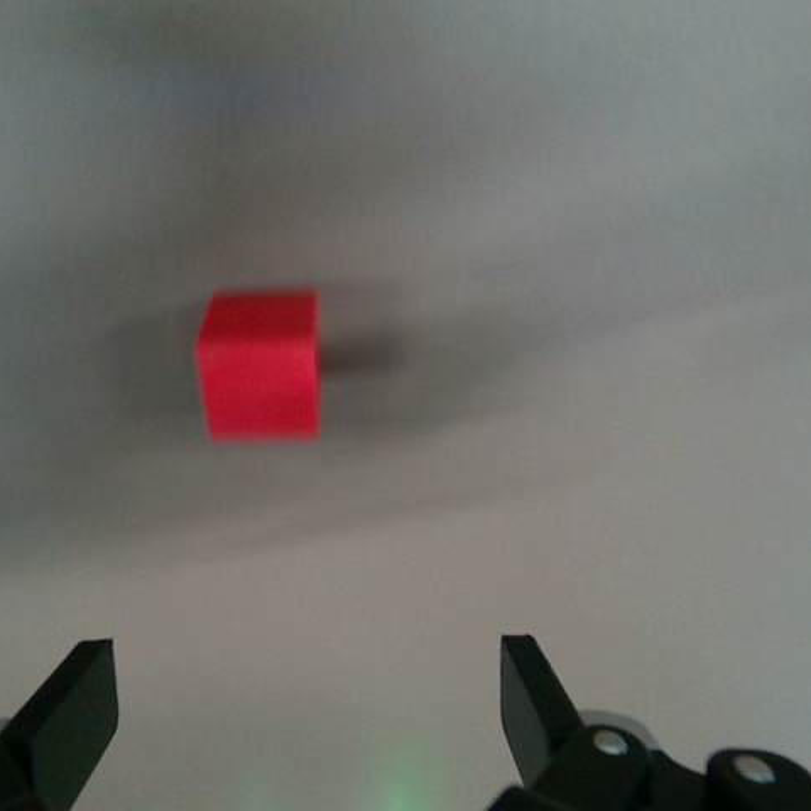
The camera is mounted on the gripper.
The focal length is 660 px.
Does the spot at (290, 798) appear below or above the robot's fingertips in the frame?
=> below
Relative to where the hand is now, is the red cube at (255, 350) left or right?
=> left
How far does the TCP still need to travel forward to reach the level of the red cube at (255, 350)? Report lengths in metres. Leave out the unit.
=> 0.039
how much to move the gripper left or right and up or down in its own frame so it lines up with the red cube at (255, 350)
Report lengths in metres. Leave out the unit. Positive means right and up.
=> (-0.017, 0.073)
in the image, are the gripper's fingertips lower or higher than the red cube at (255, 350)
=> lower
